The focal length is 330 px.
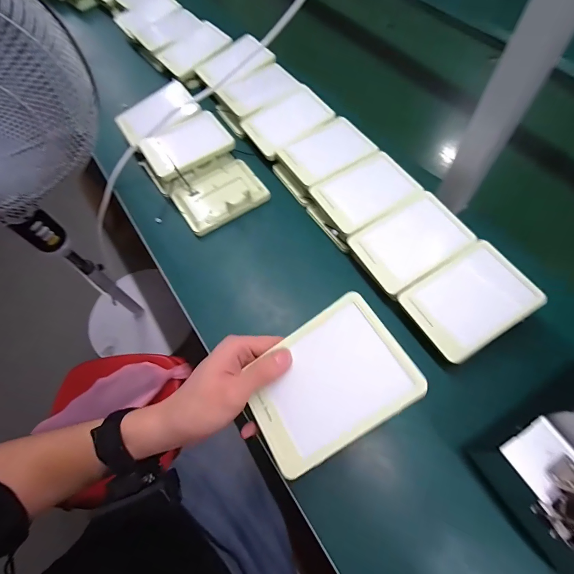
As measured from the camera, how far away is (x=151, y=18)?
2.347 ft

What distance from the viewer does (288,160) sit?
1.704 ft

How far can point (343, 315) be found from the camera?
1.038 ft

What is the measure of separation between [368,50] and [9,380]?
1.17 m

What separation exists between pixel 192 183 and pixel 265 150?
0.438ft

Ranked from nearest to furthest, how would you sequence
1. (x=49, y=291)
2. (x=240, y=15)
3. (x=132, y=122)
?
(x=132, y=122) < (x=49, y=291) < (x=240, y=15)

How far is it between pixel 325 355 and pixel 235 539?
0.32 m

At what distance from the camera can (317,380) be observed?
311mm

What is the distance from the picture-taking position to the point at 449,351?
0.37 meters

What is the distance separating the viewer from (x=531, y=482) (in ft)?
0.91

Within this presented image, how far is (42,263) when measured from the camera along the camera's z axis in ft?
2.44

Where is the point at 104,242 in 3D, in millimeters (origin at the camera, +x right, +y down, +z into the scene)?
(-634, -155, 1144)

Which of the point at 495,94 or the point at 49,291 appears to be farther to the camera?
the point at 49,291

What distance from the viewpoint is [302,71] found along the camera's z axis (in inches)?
25.35

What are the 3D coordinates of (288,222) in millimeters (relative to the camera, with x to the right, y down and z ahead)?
(3, -100, 508)

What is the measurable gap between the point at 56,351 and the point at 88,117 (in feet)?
2.37

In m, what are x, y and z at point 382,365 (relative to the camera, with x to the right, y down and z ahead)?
(0.088, 0.073, 0.305)

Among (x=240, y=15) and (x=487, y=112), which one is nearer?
(x=487, y=112)

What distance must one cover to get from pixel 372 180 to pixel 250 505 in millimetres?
637

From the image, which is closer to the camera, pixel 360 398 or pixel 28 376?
pixel 360 398

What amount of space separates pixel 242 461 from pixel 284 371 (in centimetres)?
27.4

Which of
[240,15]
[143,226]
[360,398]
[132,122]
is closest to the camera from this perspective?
[360,398]

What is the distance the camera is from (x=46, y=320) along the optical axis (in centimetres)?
86.4
